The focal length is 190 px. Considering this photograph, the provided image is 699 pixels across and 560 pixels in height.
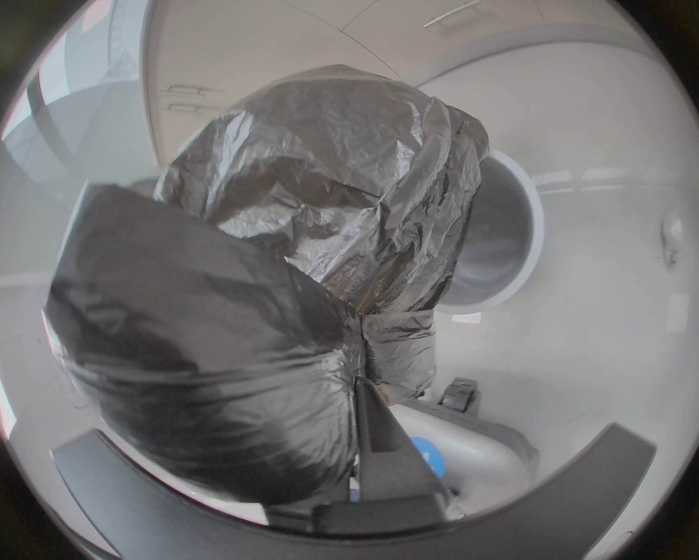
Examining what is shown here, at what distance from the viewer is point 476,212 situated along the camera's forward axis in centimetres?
38.1

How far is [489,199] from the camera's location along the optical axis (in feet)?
1.03
